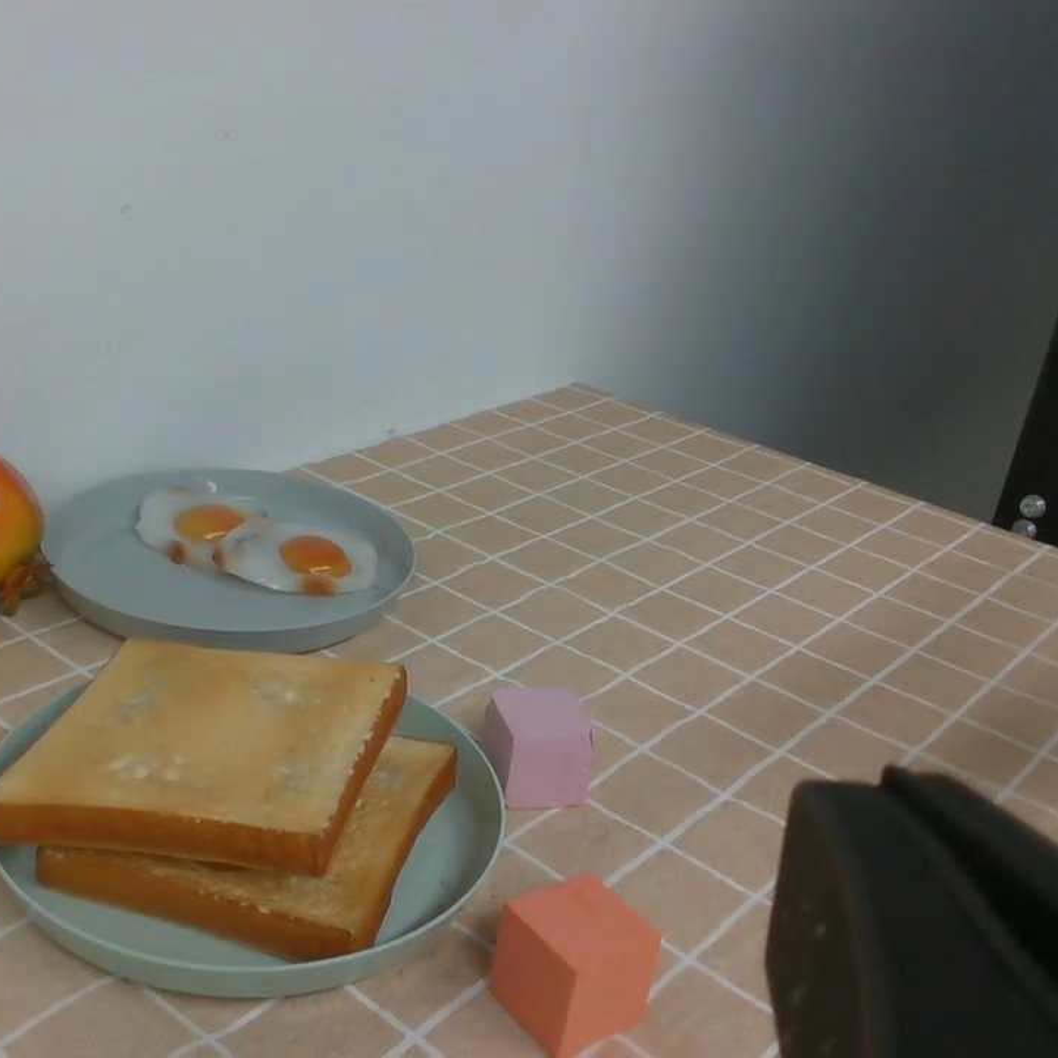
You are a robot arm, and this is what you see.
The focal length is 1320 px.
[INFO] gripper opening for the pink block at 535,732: 43 mm
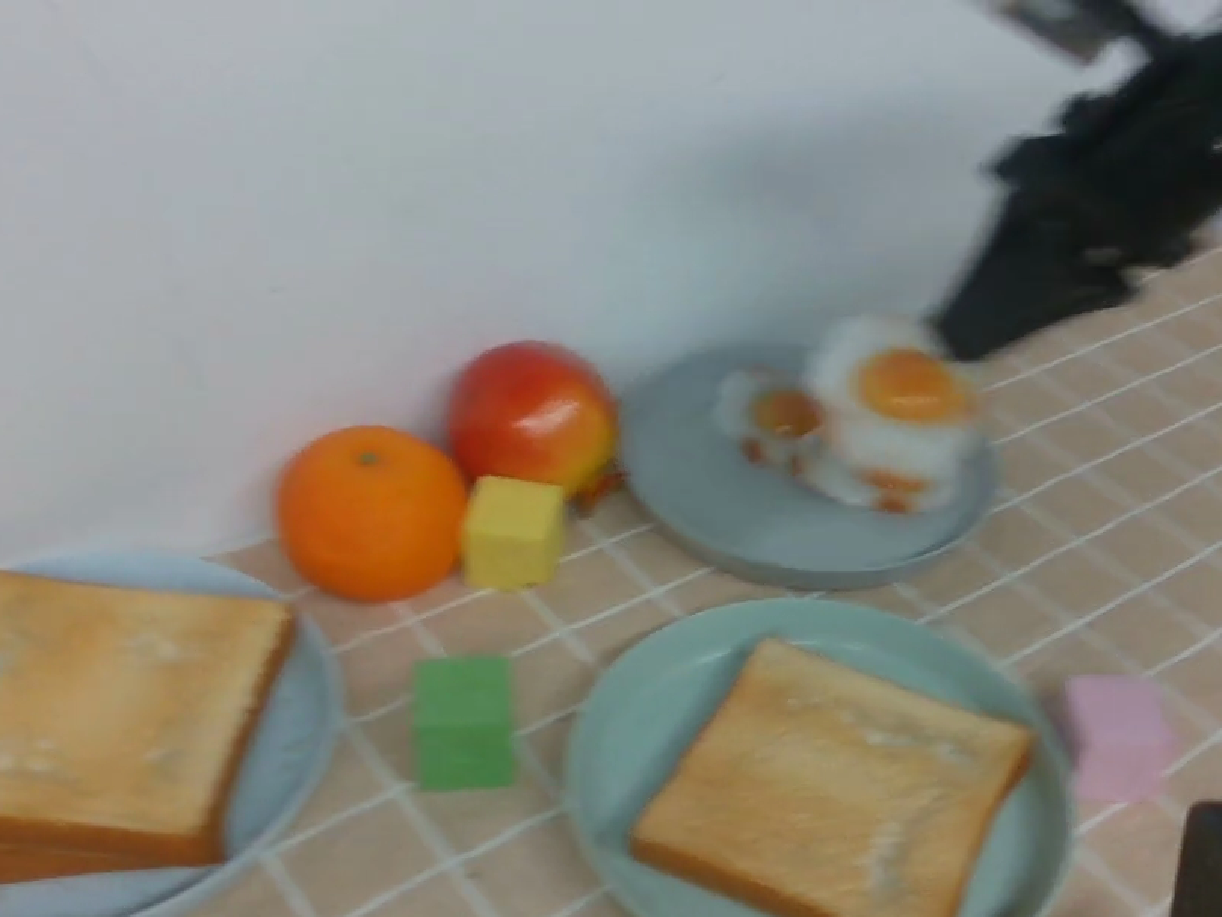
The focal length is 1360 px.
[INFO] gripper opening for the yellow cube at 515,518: 43 mm
